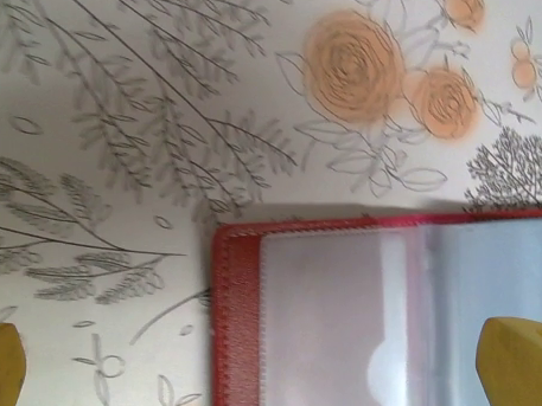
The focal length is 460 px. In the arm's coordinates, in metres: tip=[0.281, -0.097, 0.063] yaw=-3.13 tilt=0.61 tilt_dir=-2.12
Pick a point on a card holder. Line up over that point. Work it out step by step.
Card holder: at (393, 336)
Spot straight below the gripper: (192, 292)
Offset right in the image ~ 0.073 m
Offset up in the image ~ -0.022 m
Image right, in the arm's axes = (cos(yaw), sin(yaw)) = (cos(-3.13), sin(-3.13)) = (-1.000, -0.012)
Image up, in the arm's axes = (-sin(yaw), cos(yaw)) = (0.012, -1.000)
Move = offset right * image right + offset up * image up = 0.073 * (-1.000, -0.012) + (-0.022) * (0.012, -1.000) = (-0.073, 0.021) m
Goal = tip + move = (0.281, -0.097) + (-0.073, 0.021) = (0.208, -0.076) m
Distance to move = sqrt((-0.073)**2 + 0.021**2) = 0.076 m
Lined up before the move (within 0.02 m)? 0.076 >= 0.02, so no
